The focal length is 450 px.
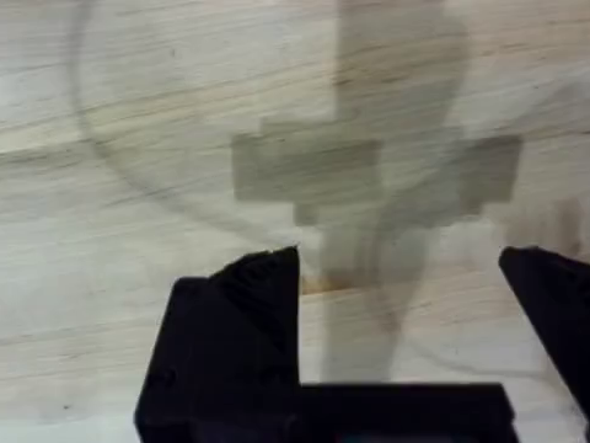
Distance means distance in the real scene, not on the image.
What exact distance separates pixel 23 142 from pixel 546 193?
348 millimetres

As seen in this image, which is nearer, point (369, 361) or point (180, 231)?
point (180, 231)

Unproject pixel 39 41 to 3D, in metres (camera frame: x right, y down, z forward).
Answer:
(-0.151, -0.106, 0.267)

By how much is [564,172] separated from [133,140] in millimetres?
286

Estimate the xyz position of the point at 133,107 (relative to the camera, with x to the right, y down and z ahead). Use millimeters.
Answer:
(-101, -71, 282)

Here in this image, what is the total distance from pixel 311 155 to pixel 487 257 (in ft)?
0.490

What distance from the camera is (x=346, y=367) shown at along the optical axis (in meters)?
0.361

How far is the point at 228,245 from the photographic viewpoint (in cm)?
31.9

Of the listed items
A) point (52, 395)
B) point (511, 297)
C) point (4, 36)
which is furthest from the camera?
point (52, 395)

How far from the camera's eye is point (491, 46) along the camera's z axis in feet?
0.882

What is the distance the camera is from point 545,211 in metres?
0.310

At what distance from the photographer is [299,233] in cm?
31.6

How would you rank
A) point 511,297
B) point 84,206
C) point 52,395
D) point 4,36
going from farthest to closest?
point 52,395
point 511,297
point 84,206
point 4,36

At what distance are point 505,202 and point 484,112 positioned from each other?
6.5 centimetres

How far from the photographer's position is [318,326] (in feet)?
1.134

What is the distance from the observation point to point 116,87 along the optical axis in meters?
0.277

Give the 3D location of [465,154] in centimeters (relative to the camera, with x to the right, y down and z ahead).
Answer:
(11.2, -4.4, 29.4)

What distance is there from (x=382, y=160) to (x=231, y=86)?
0.108m

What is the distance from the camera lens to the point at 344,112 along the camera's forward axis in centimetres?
28.4

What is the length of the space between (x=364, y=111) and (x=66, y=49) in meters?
0.183

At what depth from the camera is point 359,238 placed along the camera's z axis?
0.317 meters

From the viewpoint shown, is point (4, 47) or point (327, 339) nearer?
point (4, 47)

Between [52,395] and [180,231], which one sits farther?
[52,395]
